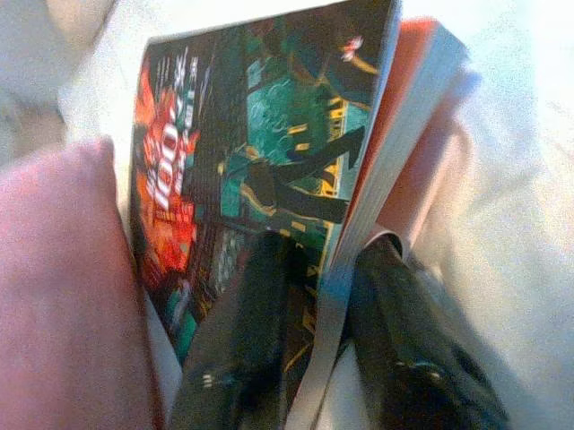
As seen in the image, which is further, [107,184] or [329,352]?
[107,184]

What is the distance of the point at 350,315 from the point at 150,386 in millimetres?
133

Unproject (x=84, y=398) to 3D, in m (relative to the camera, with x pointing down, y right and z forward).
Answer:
(0.073, -0.084, 0.144)

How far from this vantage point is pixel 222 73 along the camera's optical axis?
0.437 ft

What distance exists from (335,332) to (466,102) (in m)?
0.069

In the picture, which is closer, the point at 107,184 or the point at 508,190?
the point at 508,190

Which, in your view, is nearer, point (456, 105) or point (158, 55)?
point (456, 105)

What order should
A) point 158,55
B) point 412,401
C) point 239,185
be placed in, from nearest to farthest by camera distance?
point 412,401 < point 239,185 < point 158,55

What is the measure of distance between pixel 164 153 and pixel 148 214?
0.149 ft

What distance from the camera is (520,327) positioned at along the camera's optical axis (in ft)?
0.253

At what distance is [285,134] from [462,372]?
0.074 metres

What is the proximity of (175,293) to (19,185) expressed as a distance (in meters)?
0.107

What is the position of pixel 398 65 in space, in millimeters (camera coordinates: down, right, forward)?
(-34, 24, 82)

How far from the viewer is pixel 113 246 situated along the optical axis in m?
0.216

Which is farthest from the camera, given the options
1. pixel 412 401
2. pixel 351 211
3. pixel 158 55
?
pixel 158 55

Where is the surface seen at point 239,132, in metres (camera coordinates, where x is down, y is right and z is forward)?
(-0.029, -0.018, 0.125)

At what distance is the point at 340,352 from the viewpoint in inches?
3.84

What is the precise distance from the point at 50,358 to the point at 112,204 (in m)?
0.121

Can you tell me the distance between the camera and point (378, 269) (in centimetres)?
7.9

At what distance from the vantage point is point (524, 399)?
0.239 ft

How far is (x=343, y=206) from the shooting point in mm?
85

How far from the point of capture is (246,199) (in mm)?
121

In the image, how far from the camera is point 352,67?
3.29 inches
